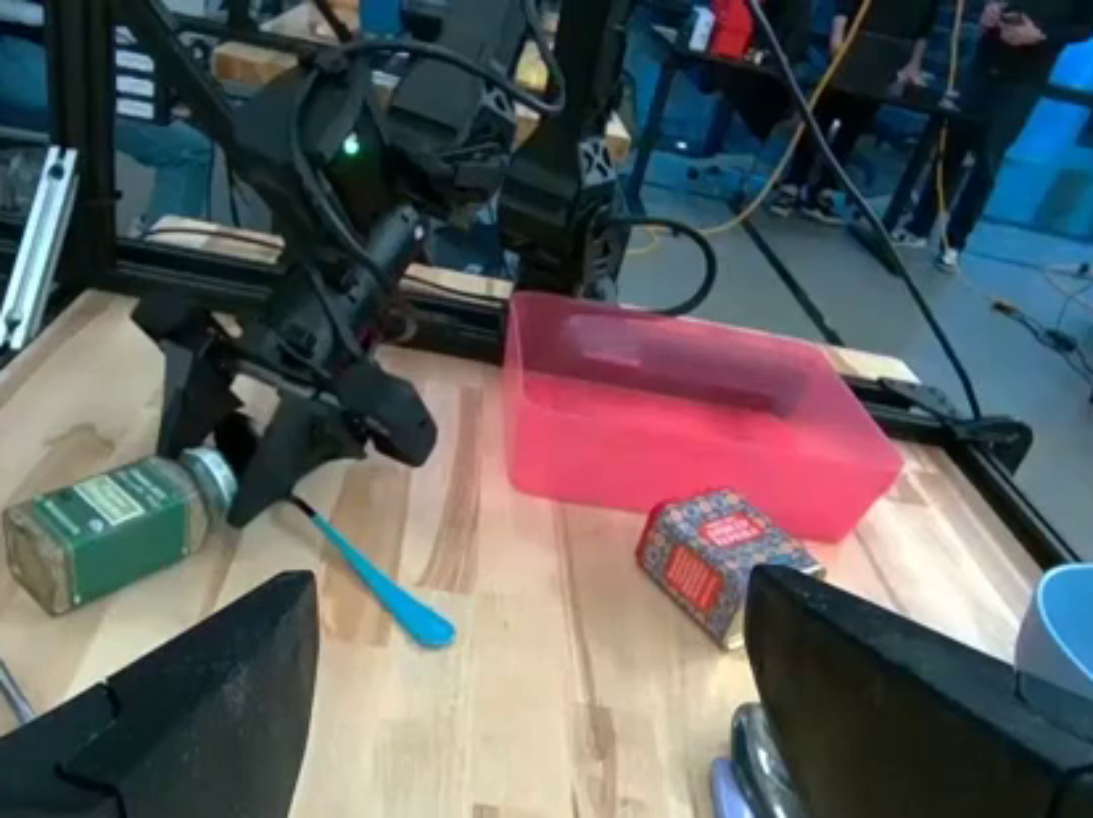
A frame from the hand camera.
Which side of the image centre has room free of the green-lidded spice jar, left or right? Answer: Right
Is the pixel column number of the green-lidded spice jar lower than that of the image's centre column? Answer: Yes
